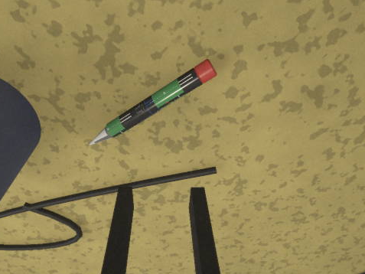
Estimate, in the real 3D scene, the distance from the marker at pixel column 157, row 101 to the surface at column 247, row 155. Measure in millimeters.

Roughly 105 mm.

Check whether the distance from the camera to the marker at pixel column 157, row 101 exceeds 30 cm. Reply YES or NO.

NO

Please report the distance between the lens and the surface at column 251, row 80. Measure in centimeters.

I'd say 18.4 cm.

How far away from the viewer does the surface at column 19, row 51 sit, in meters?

Somewhere near 0.155 m.

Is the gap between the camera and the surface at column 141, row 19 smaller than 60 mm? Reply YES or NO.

NO

